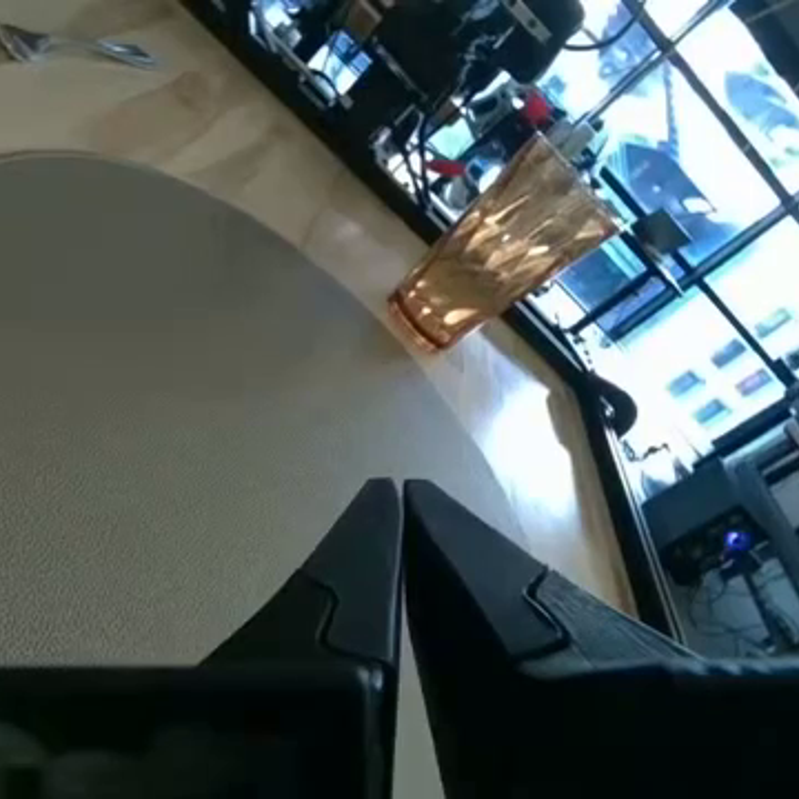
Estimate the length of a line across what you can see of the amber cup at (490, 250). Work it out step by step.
Real size: about 7.0 cm
Edges: (461, 218), (528, 292)
Size in the image = sqrt((528 - 461)^2 + (292 - 218)^2) = 100 px
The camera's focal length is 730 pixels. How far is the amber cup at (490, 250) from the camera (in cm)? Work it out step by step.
Depth = focal length * real size / size in the image = 730 * 7.0 / 100 = 51.1 cm
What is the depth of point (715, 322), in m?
4.132
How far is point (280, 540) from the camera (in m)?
0.296
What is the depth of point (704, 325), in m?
4.150
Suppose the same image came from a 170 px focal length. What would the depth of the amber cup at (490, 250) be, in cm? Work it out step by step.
Depth = focal length * real size / size in the image = 170 * 7.0 / 100 = 11.9 cm
